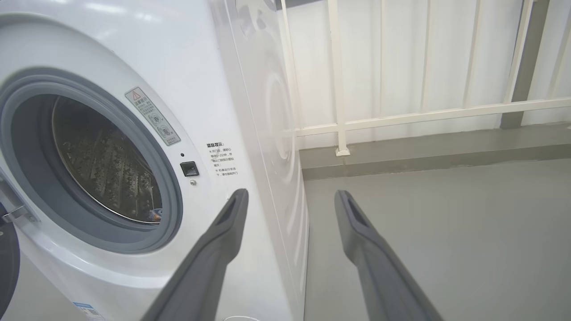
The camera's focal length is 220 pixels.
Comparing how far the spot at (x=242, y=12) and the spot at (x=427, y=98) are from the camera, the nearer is the spot at (x=242, y=12).
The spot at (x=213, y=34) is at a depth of 8.3 in.
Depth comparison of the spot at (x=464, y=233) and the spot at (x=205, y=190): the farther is the spot at (x=464, y=233).
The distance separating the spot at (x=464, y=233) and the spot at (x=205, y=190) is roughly 31.5 in.
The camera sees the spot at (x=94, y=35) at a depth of 8.7 in.
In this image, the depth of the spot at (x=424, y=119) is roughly 42.1 in.
